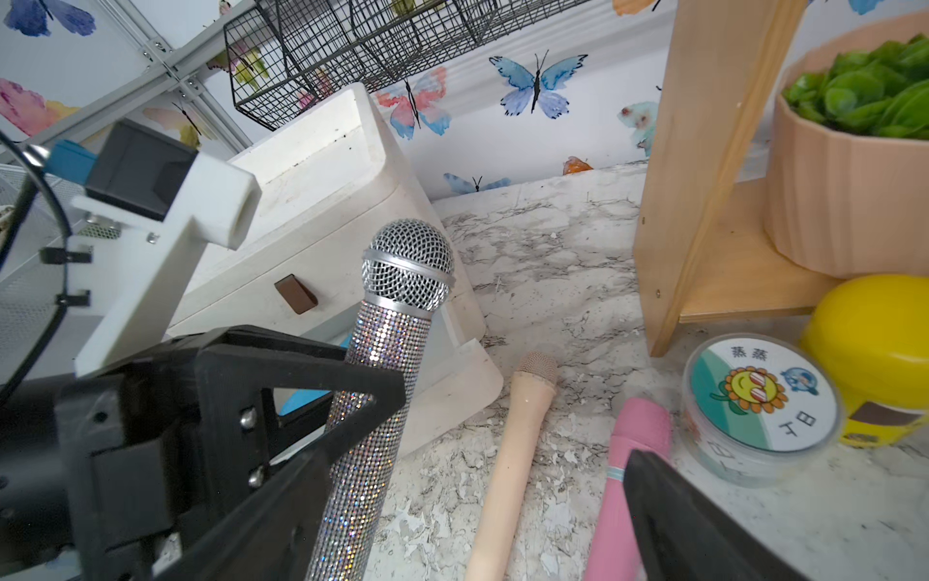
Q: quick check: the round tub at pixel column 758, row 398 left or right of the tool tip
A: right
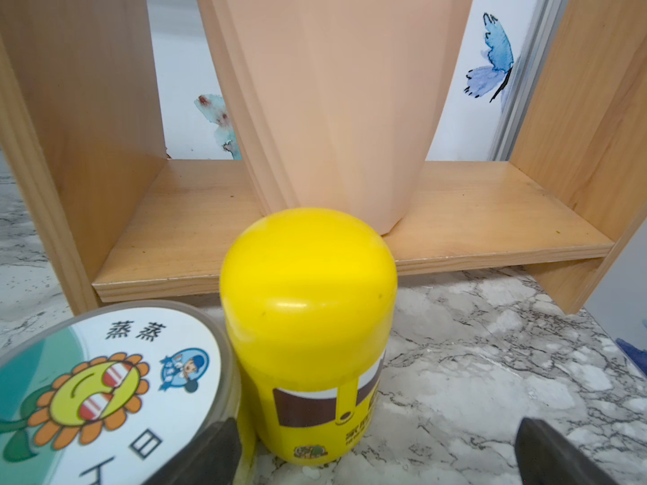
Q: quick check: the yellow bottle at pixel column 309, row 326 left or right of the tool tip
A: left
